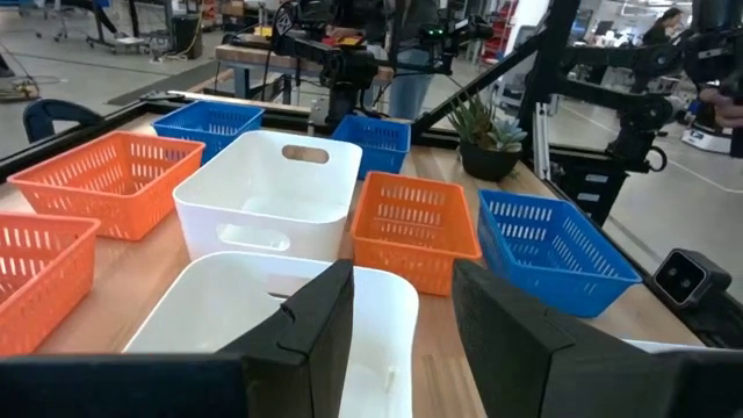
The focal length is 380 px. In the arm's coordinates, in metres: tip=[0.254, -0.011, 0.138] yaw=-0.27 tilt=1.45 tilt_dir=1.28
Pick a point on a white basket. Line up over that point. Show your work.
White basket: at (221, 307)
Going straight down, the gripper lands: below the image
Offset right in the image ≈ -0.094 m
Offset up in the image ≈ 0.096 m
Image right, in the arm's axes = (cos(yaw), sin(yaw)) = (cos(-0.27), sin(-0.27)) = (0.964, -0.267)
Image up, in the arm's axes = (-sin(yaw), cos(yaw)) = (0.267, 0.964)
Move = offset right * image right + offset up * image up = -0.094 * (0.964, -0.267) + 0.096 * (0.267, 0.964) = (-0.065, 0.118) m
Target = tip + move = (0.254, -0.011) + (-0.065, 0.118) = (0.189, 0.107) m
Length of the move = sqrt((-0.065)^2 + 0.118^2) = 0.135 m
Lined up before moving (within 0.02 m)? 0.135 >= 0.02, so no
